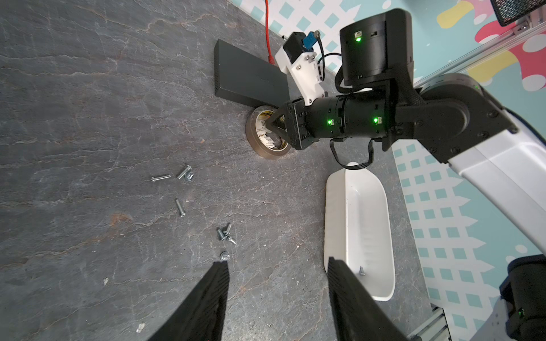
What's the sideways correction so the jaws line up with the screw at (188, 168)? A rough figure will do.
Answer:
Left by 5 in.
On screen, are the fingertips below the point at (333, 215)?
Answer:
Yes.
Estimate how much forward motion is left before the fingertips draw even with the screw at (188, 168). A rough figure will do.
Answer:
7 in.
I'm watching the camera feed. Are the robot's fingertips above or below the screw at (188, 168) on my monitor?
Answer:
Below.
